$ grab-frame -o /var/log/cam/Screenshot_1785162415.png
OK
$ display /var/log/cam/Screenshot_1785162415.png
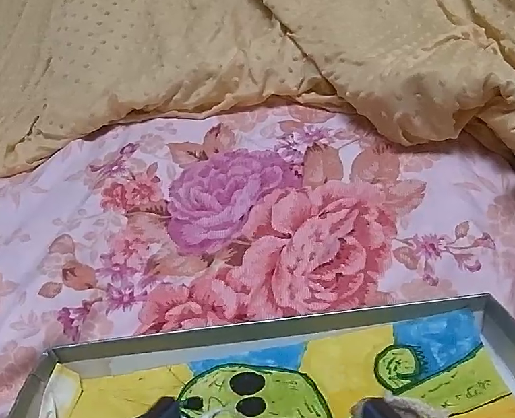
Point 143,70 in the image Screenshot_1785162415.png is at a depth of five hundred ninety-one millimetres.
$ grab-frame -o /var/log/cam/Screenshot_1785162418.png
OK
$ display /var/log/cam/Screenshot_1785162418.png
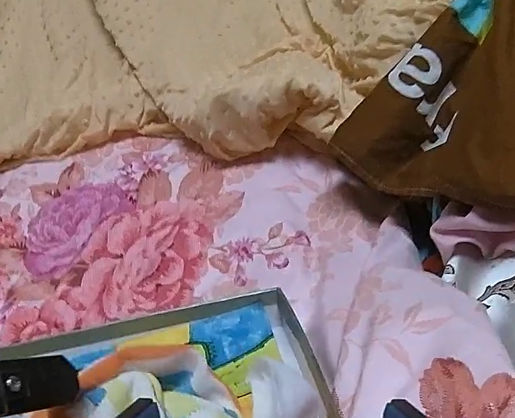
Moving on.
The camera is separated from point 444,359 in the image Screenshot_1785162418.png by two hundred fifty-eight millimetres.
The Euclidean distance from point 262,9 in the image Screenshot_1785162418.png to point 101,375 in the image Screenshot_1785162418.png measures six hundred thirty-four millimetres.
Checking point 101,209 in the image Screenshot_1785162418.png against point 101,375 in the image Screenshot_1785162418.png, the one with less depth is point 101,375 in the image Screenshot_1785162418.png.
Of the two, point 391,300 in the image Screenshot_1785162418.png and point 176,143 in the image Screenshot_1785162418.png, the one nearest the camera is point 391,300 in the image Screenshot_1785162418.png.
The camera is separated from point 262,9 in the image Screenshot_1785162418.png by seven hundred five millimetres.
